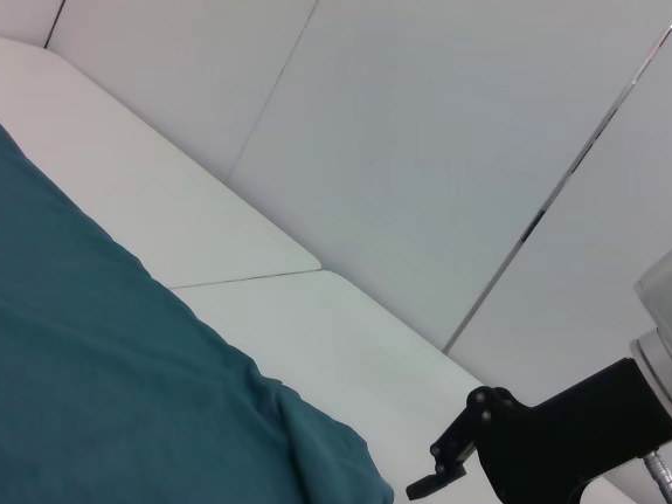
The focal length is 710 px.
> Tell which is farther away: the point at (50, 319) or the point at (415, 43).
point at (415, 43)
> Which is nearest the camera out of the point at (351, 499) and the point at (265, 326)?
point at (351, 499)
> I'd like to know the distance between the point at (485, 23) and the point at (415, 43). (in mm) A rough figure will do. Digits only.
85
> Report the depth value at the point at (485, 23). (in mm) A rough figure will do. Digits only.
811
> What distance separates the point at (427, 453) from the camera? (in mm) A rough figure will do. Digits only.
618
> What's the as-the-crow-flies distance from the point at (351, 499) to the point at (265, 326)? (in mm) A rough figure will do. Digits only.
223
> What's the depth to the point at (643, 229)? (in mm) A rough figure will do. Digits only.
748
